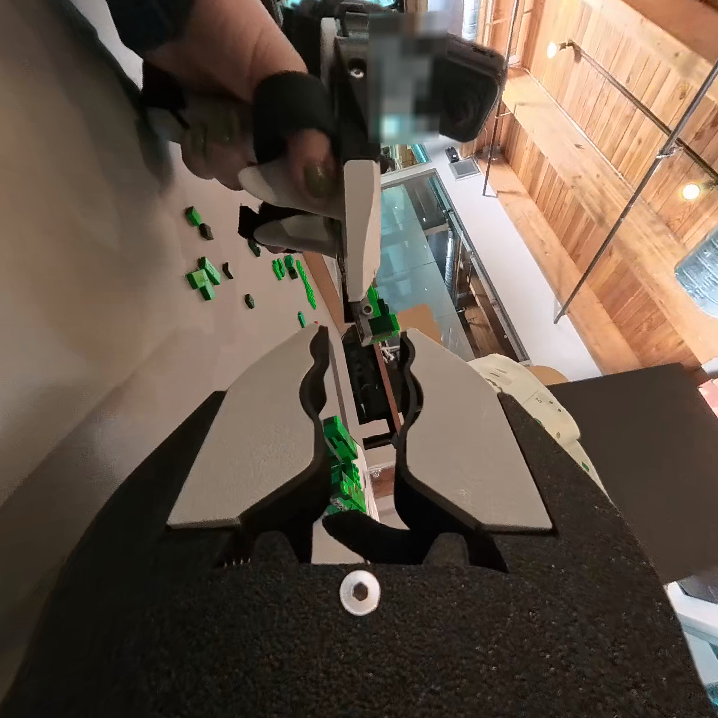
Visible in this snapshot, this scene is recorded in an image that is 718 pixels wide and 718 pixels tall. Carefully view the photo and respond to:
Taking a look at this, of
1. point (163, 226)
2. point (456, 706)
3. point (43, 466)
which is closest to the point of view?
point (456, 706)

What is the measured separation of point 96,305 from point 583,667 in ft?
0.470

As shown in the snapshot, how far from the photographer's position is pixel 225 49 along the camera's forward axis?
146mm

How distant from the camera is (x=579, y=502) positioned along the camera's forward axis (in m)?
0.066

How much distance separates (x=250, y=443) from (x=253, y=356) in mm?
162

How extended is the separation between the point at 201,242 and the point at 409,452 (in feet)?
0.601

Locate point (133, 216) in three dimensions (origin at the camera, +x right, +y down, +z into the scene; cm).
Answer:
(-9.4, -5.9, 14.4)

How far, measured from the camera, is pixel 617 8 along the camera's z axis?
2469 mm

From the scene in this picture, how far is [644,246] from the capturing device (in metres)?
2.939

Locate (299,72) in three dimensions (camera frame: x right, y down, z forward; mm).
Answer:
(-23, -113, 135)

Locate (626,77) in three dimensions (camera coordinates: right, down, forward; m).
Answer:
(2.350, -2.478, 2.959)

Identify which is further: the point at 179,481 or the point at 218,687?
the point at 179,481

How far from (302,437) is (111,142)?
15.3 centimetres

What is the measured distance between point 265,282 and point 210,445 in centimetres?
24.9

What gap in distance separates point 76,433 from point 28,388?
16 millimetres

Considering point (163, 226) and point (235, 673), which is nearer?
point (235, 673)

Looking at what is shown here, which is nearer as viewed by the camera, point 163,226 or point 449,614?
point 449,614

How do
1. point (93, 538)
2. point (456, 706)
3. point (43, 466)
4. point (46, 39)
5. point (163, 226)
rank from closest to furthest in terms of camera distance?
point (456, 706) < point (93, 538) < point (43, 466) < point (46, 39) < point (163, 226)

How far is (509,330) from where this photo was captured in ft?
14.148

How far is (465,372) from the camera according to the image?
101 mm

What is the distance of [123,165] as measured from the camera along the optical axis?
14.6 cm

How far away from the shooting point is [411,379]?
0.098 metres

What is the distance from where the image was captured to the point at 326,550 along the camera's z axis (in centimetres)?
27.5
